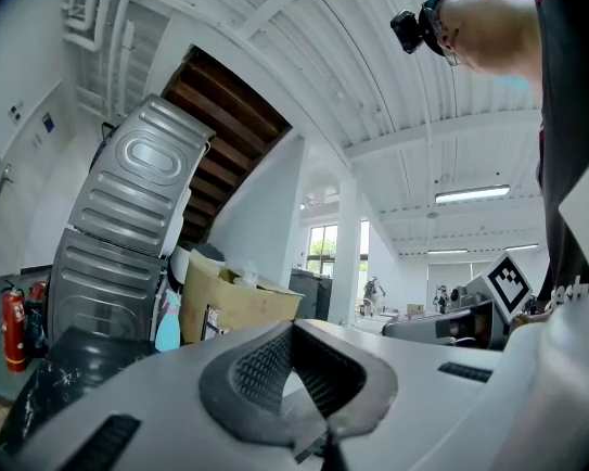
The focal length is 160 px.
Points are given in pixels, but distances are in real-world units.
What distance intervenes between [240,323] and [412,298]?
6.19m

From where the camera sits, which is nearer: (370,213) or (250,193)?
(250,193)

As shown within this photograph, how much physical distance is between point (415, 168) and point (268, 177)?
6.665 ft

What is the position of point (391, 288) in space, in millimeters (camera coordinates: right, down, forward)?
(3145, 1677, 4764)

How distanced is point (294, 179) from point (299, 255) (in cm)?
240.6

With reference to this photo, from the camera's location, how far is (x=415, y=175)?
81.25 inches

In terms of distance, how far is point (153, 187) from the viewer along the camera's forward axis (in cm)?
63.2

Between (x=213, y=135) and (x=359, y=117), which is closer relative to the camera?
(x=213, y=135)

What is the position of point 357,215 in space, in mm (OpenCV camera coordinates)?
(774, -250, 1954)

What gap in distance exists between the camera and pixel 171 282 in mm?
1170

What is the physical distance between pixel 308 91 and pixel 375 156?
104.8cm

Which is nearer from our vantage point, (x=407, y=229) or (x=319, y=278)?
(x=319, y=278)

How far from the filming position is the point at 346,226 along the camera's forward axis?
1943 millimetres

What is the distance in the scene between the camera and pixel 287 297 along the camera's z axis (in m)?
0.88

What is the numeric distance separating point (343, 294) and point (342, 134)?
1.84 meters

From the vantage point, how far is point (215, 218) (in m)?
2.27

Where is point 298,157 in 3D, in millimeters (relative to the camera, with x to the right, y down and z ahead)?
(48, -784, 1575)

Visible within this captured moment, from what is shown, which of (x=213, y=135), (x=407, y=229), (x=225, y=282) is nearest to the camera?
(x=225, y=282)

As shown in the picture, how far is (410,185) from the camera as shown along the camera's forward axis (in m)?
2.29

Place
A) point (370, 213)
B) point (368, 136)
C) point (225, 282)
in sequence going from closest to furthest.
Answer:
point (225, 282) < point (368, 136) < point (370, 213)

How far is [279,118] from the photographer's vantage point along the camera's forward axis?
1604 mm

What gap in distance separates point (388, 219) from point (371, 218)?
592 mm

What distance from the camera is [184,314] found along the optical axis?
0.73 m
